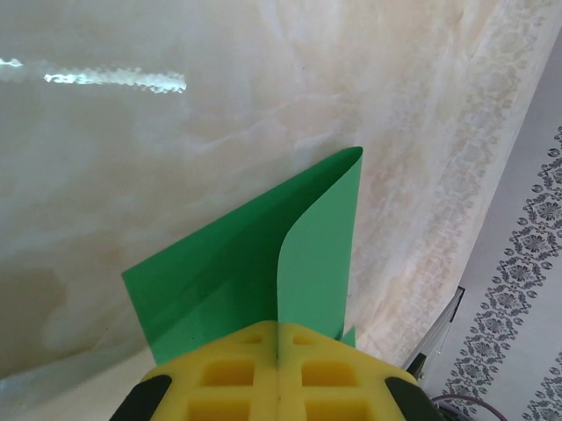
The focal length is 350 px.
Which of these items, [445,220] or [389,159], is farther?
[445,220]

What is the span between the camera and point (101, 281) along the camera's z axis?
0.074 meters

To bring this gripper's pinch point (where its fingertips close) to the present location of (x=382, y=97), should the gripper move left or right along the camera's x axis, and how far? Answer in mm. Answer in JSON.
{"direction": "right", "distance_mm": 42}

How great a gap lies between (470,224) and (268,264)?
0.402m

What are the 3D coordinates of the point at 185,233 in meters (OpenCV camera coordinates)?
(-0.023, 0.005, 0.087)

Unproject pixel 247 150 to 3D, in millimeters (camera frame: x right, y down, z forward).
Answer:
(-8, -17, 92)

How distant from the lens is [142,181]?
0.073 m

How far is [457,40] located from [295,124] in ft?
0.438

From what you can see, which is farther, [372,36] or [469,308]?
[469,308]

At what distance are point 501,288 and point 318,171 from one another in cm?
65.8

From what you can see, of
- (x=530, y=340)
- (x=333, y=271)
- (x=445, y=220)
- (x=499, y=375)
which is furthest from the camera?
(x=499, y=375)

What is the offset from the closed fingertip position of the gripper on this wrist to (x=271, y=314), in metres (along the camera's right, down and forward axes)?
(-0.002, 0.004, 0.037)

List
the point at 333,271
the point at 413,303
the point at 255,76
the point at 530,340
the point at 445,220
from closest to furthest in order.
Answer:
the point at 255,76
the point at 333,271
the point at 445,220
the point at 413,303
the point at 530,340

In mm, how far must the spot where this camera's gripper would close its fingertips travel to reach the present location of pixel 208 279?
25

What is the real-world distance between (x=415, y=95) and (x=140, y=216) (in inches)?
5.58

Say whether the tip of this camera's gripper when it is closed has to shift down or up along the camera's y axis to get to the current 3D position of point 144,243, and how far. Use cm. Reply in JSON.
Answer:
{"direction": "up", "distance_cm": 2.7}

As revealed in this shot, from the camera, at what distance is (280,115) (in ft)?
0.320

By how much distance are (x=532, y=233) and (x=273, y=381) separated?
666mm

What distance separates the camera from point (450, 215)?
31.9 cm

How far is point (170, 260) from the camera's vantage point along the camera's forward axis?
0.086 m

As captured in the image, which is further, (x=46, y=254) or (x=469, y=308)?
(x=469, y=308)

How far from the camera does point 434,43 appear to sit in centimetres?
15.8

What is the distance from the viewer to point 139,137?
6.8cm

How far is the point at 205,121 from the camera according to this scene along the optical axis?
7.9cm

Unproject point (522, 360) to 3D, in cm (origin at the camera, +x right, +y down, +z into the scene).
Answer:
(45.6, 27.3, 63.1)

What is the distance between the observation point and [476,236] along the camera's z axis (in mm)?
518

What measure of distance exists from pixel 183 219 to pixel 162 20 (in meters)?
0.043
